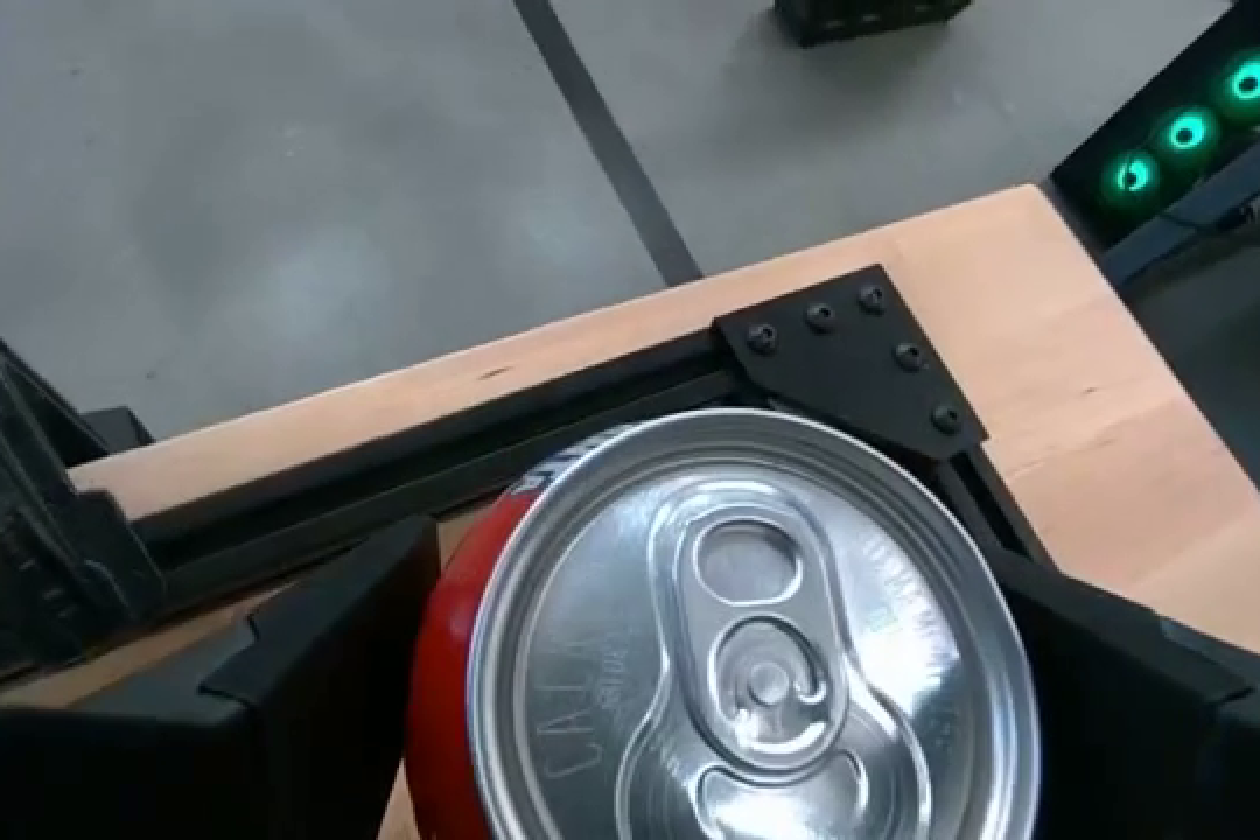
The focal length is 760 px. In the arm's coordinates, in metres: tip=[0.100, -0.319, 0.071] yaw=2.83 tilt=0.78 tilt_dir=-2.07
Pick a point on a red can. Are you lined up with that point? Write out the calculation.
Red can: at (722, 631)
Going straight down, the gripper lands at: (691, 549)
Error right in the image ~ -0.008 m (measured parallel to the ground, though from here the point appears right of the landing spot)
Error up in the image ~ -0.016 m
Image right, in the arm's axes = (cos(yaw), sin(yaw)) = (cos(2.83), sin(2.83)) = (-0.952, 0.307)
Image up, in the arm's axes = (-sin(yaw), cos(yaw)) = (-0.307, -0.952)
Move = error right * image right + error up * image up = -0.008 * (-0.952, 0.307) + (-0.016) * (-0.307, -0.952) = (0.013, 0.013) m
New position = tip + move = (0.100, -0.319) + (0.013, 0.013) = (0.113, -0.306) m
Distance to move = sqrt(0.013**2 + 0.013**2) = 0.018 m
Lined up (within 0.02 m)? 0.018 < 0.02, so yes
